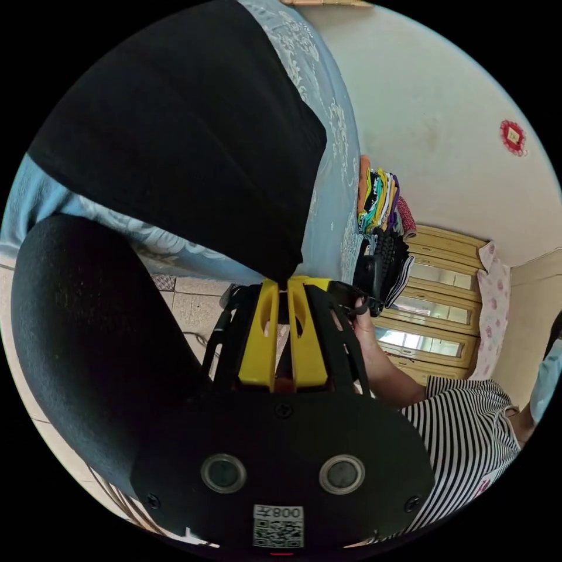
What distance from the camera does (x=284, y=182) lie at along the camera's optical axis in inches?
6.20

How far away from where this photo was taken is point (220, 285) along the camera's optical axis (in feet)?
2.44

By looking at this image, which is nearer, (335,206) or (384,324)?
(335,206)

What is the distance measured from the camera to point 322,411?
1.80 inches

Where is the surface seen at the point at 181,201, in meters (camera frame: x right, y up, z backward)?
(-0.054, 0.044, -0.069)

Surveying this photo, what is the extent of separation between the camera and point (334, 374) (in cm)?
6.2

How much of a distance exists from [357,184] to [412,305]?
142.3cm

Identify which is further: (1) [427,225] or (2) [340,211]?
(1) [427,225]

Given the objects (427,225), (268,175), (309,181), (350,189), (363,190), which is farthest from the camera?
(427,225)

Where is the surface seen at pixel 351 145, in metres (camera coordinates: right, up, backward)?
(0.307, 0.645, -0.548)

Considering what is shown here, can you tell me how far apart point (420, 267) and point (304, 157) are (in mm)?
1907

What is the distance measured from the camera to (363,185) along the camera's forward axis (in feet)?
2.59

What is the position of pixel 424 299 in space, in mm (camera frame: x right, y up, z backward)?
(1504, -135, -1376)

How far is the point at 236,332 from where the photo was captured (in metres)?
0.08

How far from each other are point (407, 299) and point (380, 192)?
4.171 feet

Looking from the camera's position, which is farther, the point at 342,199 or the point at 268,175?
the point at 342,199

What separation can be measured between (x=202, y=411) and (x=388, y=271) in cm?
92.7

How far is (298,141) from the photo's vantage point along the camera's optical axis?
15.9 cm

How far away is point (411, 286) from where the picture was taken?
4.789 feet

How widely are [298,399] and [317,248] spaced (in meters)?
0.33

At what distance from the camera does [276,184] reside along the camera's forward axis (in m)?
0.15

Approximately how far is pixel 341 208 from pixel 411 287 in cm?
156.0

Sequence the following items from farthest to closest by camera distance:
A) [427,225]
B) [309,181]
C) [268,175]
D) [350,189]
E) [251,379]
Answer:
[427,225]
[350,189]
[309,181]
[268,175]
[251,379]
